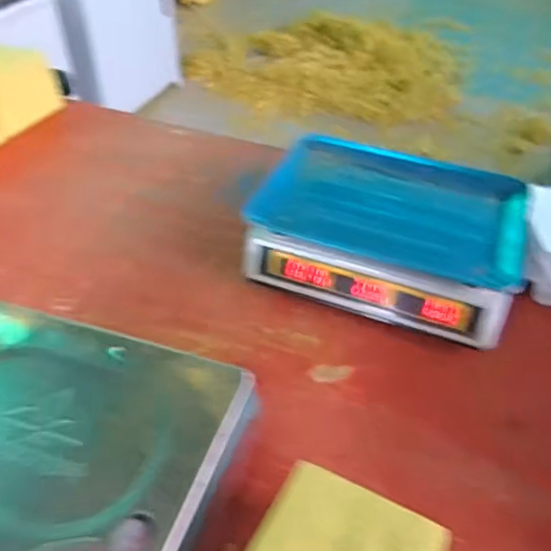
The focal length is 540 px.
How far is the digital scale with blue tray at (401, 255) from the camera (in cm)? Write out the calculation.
Edge pixels: (246, 201), (526, 279)
Actual size ≈ 39.1 cm
Size in the image = √((526 - 246)² + (279 - 201)²) = 291 px
Distance from the camera = focal length × actual size / size in the image = 540 × 39.1 / 291 = 72.6 cm
